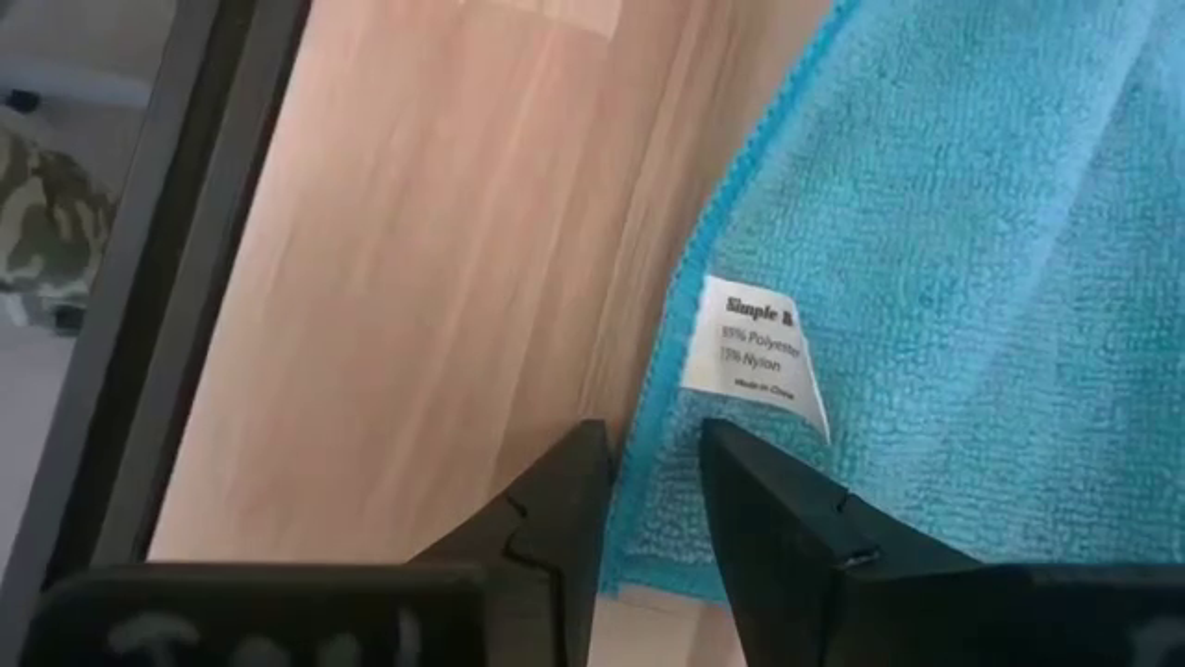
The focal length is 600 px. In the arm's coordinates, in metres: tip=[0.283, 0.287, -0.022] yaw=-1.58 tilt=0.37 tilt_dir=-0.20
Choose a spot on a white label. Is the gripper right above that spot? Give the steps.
White label: pixel (758, 352)
Where the gripper would land: (654, 440)
Gap right in the image ≈ 0.014 m
Gap up in the image ≈ 0.016 m
Image right, in the arm's axes = (cos(yaw), sin(yaw)) = (cos(-1.58), sin(-1.58)) = (-0.009, -1.000)
Image up, in the arm's axes = (-sin(yaw), cos(yaw)) = (1.000, -0.009)
Move = gap right * image right + gap up * image up = 0.014 * (-0.009, -1.000) + 0.016 * (1.000, -0.009) = (0.016, -0.014) m
Goal = tip + move = (0.283, 0.287) + (0.016, -0.014) = (0.299, 0.273) m
Distance to move = sqrt(0.016^2 + (-0.014)^2) = 0.021 m
Lined up (within 0.02 m)? 0.021 >= 0.02, so no
